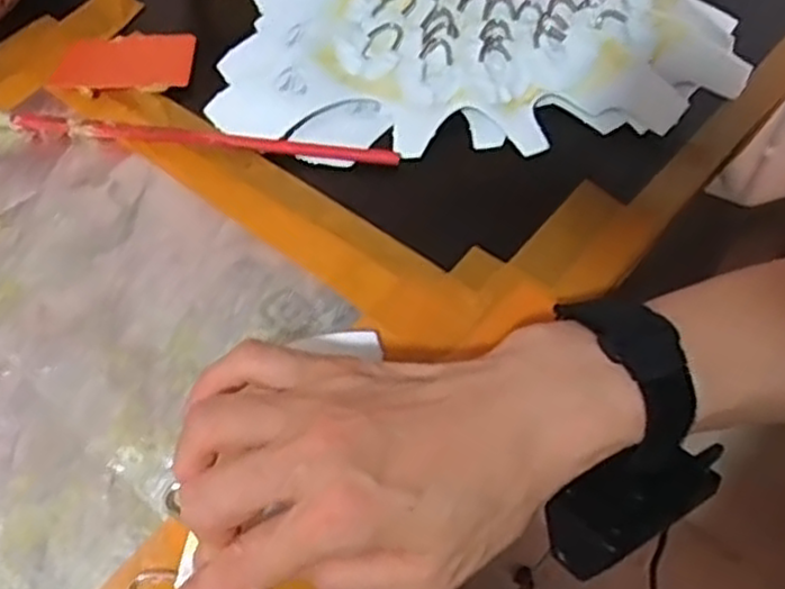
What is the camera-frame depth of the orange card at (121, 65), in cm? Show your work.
Edge pixels: (59, 63), (193, 62)
Actual span across the line of sight ≈ 7.8 cm
Span in the image = √((193 - 59)² + (63 - 62)²) = 134 px
Focal length ≈ 800 px
Depth = focal length · actual span / span in the image = 800 · 7.8 / 134 = 46.6 cm
